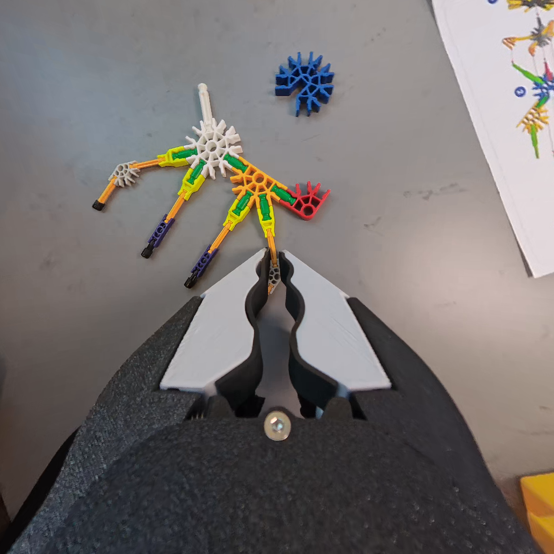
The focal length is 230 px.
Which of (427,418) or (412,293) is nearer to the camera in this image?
(427,418)

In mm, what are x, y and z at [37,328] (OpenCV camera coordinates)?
(-170, 36, 165)

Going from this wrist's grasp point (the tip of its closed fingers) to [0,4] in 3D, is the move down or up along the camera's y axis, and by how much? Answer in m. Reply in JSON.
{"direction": "up", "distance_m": 0.182}

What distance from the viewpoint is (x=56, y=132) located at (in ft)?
0.54

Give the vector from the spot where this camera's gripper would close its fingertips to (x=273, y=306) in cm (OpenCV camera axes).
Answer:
(-0.2, 3.4, 0.2)

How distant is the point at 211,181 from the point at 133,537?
0.16 m

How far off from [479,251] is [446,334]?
2.22 inches

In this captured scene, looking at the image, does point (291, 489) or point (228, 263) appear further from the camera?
point (228, 263)

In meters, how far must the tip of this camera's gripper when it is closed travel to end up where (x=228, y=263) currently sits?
0.03

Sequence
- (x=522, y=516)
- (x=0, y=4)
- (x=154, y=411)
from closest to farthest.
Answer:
(x=154, y=411) < (x=522, y=516) < (x=0, y=4)

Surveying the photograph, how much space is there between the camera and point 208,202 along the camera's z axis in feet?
0.52

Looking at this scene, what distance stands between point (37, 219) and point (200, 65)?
157 millimetres

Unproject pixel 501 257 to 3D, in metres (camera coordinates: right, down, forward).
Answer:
(0.141, -0.012, 0.146)

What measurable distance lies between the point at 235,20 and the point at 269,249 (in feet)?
0.52

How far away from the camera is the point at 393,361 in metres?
0.07

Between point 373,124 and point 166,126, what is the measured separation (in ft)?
0.46

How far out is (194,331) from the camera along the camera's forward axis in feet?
0.26

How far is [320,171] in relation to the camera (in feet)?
0.50

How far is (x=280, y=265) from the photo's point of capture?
0.457ft

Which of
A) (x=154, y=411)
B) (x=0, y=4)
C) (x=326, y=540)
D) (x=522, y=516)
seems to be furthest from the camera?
(x=0, y=4)

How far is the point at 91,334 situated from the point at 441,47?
30.0 centimetres

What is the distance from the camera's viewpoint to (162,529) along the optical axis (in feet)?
0.13

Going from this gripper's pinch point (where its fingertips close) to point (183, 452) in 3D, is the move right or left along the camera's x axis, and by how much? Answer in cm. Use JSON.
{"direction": "left", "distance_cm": 1.9}

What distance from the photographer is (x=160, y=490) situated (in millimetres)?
43

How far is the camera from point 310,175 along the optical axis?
0.15 meters

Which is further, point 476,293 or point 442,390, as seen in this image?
point 476,293

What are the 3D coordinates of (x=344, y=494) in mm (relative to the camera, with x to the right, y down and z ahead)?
(12, 40, 42)
